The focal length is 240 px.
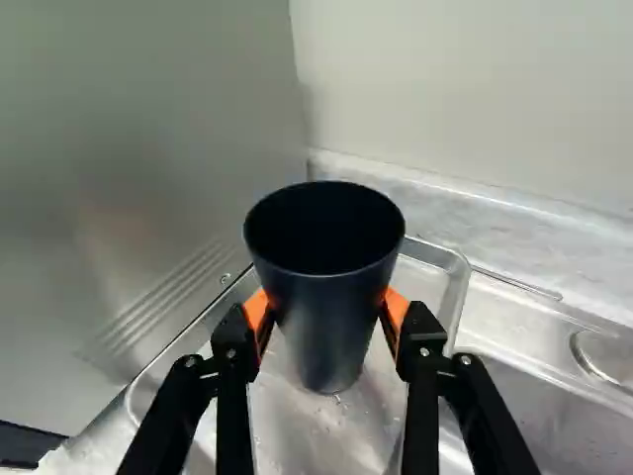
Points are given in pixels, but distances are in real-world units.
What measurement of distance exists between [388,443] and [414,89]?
0.353 m

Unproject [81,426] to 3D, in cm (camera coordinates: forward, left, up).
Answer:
(17.7, 19.1, -14.1)

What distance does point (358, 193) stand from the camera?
147 millimetres

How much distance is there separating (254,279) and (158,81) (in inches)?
8.10

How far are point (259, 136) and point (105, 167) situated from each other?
13.2 centimetres

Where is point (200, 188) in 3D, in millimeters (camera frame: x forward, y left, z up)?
(200, 105, 49)

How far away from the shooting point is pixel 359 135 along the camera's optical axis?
331mm

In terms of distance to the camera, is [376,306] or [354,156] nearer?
[376,306]

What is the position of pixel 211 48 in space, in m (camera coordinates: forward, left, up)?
(0.169, 0.083, 0.143)

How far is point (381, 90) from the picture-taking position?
0.927 feet

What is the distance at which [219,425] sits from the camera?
90mm

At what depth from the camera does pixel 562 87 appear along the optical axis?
8.01 inches

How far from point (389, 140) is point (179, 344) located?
341mm

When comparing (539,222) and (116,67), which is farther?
(539,222)

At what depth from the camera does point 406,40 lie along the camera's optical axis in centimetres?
24.1

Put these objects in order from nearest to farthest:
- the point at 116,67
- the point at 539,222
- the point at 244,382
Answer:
1. the point at 244,382
2. the point at 116,67
3. the point at 539,222

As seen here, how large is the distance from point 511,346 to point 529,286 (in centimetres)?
9.4

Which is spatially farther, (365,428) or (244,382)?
(365,428)

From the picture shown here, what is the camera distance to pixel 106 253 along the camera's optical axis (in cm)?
15.6

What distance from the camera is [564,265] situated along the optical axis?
10.55 inches

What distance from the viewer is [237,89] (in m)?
0.198

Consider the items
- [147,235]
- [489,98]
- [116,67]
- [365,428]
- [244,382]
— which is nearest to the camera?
[244,382]

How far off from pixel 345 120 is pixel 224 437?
13.79 inches
